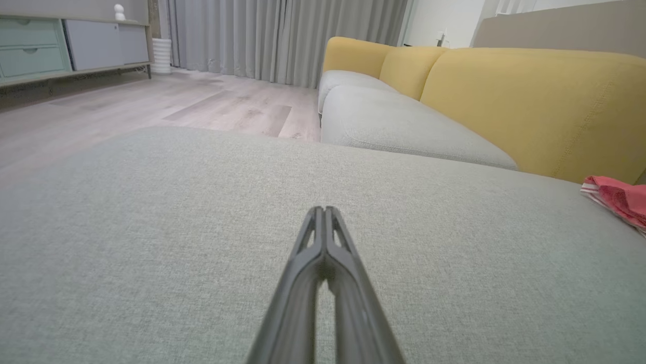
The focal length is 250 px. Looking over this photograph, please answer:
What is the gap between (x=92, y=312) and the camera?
14.8 centimetres

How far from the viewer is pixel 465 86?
117.9 cm

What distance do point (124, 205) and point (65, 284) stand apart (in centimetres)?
9.2

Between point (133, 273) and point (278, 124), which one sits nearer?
point (133, 273)

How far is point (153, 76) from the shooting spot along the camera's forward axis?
2.603m

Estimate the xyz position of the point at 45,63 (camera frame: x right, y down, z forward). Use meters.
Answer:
(-1.662, -0.717, 1.447)

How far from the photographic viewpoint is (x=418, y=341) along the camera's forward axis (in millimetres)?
165

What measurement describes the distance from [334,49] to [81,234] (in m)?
2.836

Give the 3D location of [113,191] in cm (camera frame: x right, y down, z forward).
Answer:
(-21.5, 1.0, 25.4)

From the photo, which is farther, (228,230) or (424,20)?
(424,20)

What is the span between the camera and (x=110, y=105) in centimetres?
162.9

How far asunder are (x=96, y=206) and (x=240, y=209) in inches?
5.22

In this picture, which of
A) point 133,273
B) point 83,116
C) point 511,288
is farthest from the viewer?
point 83,116

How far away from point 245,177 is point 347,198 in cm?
12.7

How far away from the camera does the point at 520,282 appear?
0.226m

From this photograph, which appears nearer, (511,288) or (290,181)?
(511,288)

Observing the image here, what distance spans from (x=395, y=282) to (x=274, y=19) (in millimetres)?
3748

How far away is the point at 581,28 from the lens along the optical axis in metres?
0.961

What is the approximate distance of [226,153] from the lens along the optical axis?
37.0cm

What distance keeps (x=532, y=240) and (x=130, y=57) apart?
9.579 feet

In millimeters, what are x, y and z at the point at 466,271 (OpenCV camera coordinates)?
(132, 82, 228)

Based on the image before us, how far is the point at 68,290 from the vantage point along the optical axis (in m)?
0.156

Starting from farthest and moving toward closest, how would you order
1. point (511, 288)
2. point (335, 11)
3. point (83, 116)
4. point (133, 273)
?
point (335, 11), point (83, 116), point (511, 288), point (133, 273)
